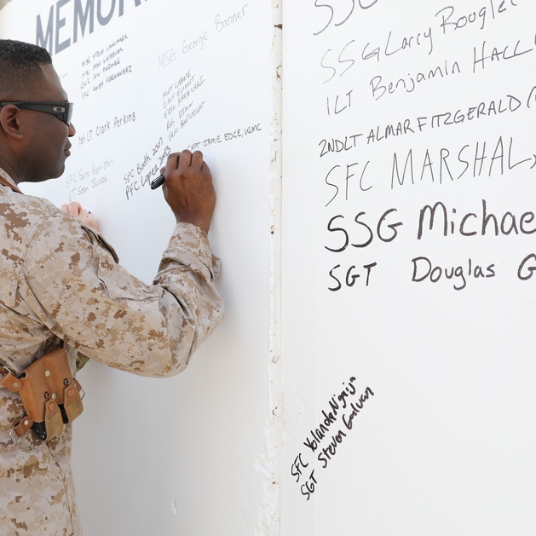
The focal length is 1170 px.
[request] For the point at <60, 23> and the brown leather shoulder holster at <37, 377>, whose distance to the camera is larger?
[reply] the point at <60, 23>
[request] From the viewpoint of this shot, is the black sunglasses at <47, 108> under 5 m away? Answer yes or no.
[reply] yes
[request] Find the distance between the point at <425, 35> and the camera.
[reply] 2.12 m
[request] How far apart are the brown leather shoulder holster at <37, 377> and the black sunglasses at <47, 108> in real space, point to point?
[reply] 0.56 m
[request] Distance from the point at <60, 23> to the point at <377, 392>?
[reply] 1.64 m
